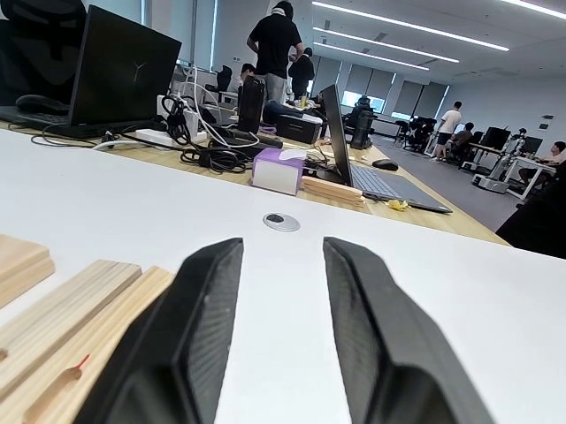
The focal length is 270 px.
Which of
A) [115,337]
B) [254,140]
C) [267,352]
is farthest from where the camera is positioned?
[254,140]

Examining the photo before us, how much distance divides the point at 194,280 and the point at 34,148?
1.896 feet

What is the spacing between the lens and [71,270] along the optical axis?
0.23 metres

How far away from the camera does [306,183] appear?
1.915 ft

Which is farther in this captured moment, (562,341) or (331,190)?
(331,190)

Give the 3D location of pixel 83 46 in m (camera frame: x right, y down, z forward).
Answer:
(-0.373, -0.338, 0.497)

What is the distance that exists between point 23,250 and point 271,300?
199 millimetres

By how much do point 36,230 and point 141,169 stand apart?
0.23m

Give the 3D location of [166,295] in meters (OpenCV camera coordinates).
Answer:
(-0.028, 0.016, 0.064)

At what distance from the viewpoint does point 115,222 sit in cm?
31.1

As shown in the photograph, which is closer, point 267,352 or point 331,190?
point 267,352

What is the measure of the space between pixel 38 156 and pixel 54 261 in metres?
0.31

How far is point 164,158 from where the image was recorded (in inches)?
23.37

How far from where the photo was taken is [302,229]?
397 millimetres

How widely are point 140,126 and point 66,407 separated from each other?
30.23 inches

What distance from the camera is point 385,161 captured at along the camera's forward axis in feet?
3.48

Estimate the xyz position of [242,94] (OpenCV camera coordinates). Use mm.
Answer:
(-157, -518, 1049)

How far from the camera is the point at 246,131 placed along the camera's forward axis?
1109 mm

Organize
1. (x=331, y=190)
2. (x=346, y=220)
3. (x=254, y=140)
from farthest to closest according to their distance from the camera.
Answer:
(x=254, y=140) → (x=331, y=190) → (x=346, y=220)

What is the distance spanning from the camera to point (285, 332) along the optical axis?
0.728ft

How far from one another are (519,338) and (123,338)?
0.37 m

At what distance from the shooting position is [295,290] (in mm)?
271

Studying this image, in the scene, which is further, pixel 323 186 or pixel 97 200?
pixel 323 186
